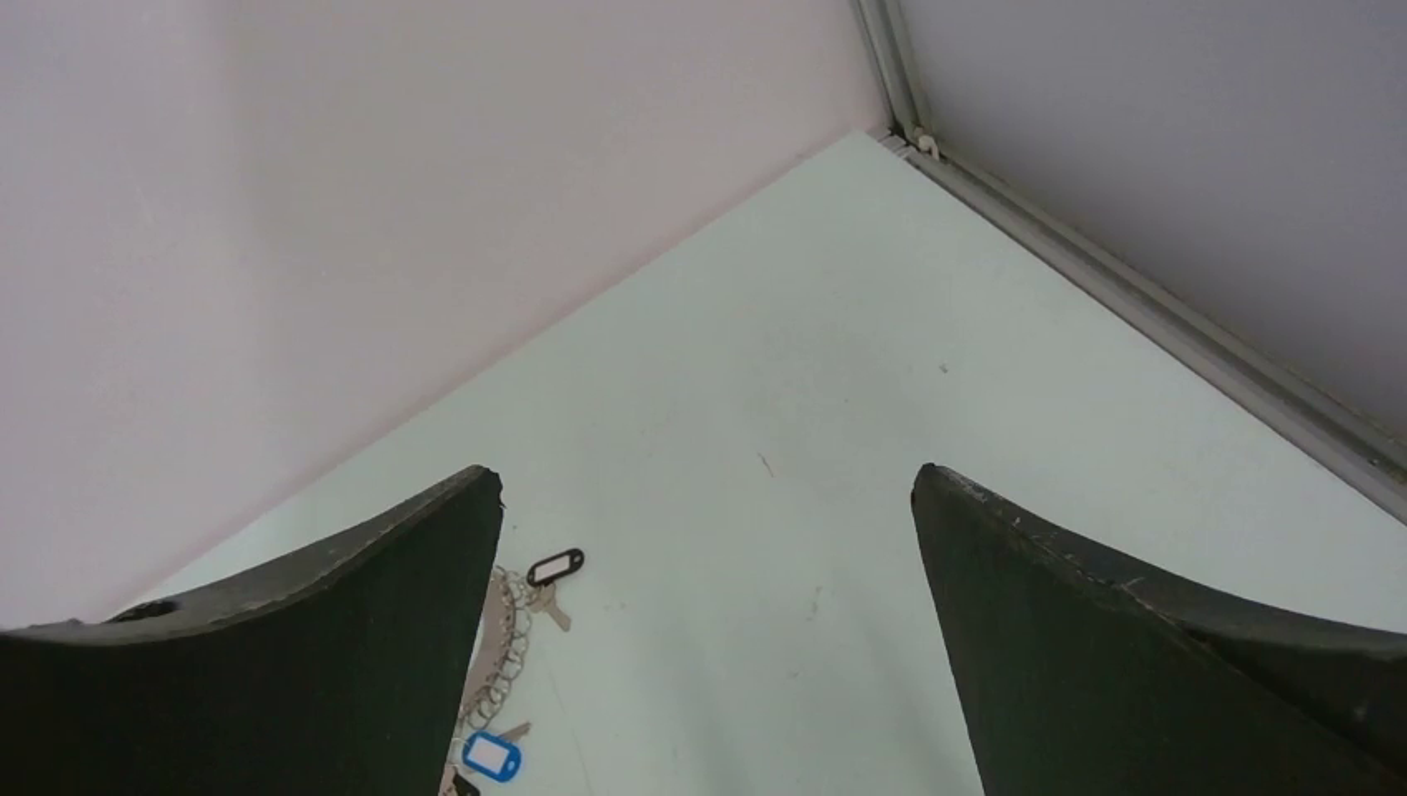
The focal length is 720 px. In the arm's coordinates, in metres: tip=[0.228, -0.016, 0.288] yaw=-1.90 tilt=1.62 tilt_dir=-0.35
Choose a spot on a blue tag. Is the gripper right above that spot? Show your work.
Blue tag: pixel (490, 755)
Spot straight below the gripper: (987, 792)
Gap right in the image ~ -0.304 m
Gap up in the image ~ 0.051 m
Image right, in the arm's axes = (cos(yaw), sin(yaw)) = (cos(-1.90), sin(-1.90)) = (-0.323, -0.946)
Image up, in the arm's axes = (-sin(yaw), cos(yaw)) = (0.946, -0.323)
Move = gap right * image right + gap up * image up = -0.304 * (-0.323, -0.946) + 0.051 * (0.946, -0.323) = (0.146, 0.271) m
Goal = tip + move = (0.228, -0.016) + (0.146, 0.271) = (0.374, 0.255) m
Length of the move = sqrt(0.146**2 + 0.271**2) = 0.308 m
Lined up (within 0.02 m)? 0.308 >= 0.02, so no
